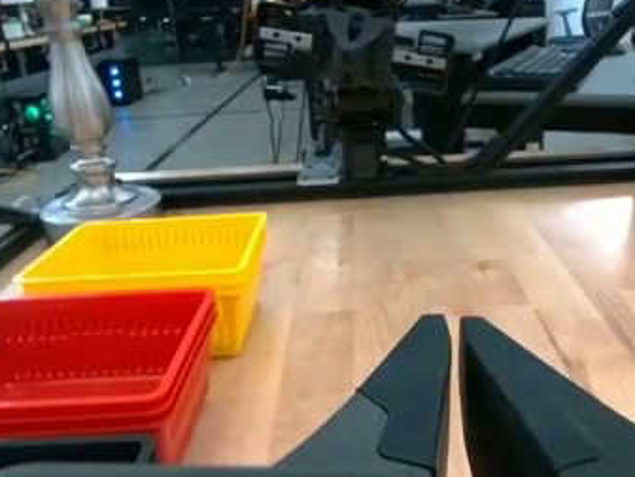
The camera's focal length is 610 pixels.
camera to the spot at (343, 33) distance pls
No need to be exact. 54 cm
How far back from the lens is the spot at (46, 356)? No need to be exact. 40 cm
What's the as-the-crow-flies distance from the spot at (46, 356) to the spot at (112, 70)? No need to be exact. 569 cm
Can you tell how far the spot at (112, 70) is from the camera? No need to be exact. 563 cm
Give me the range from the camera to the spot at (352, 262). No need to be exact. 57 cm
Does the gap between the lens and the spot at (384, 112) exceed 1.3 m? no
